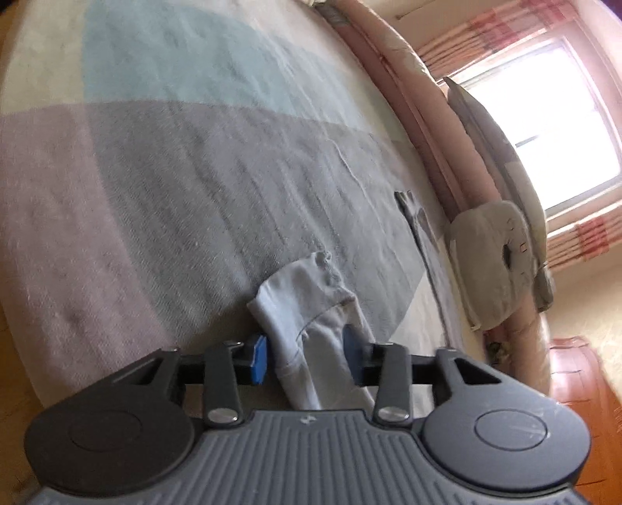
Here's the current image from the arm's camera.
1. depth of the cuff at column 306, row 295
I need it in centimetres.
16.9 cm
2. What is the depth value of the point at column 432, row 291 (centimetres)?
40.7 cm
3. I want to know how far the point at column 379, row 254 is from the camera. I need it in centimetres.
29.4 cm
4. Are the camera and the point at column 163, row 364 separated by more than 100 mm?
no
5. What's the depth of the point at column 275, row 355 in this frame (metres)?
0.139 m
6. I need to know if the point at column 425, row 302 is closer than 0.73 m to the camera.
yes
